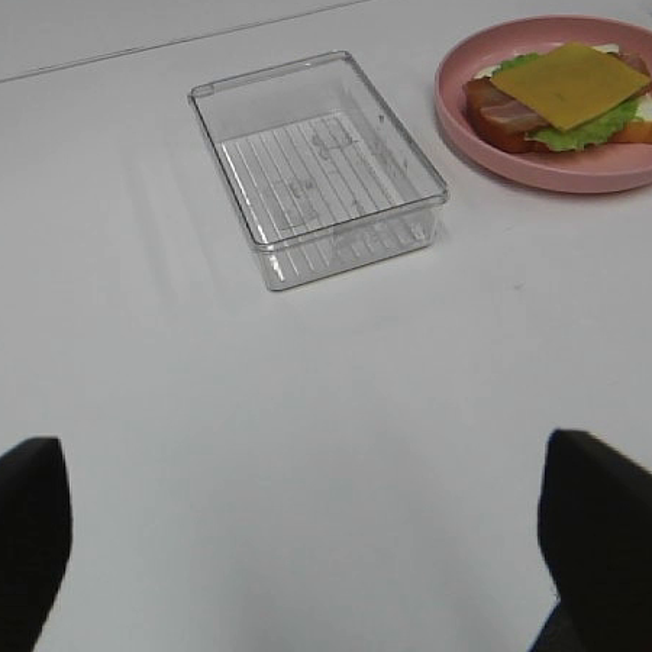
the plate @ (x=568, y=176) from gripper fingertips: 0.437 metres
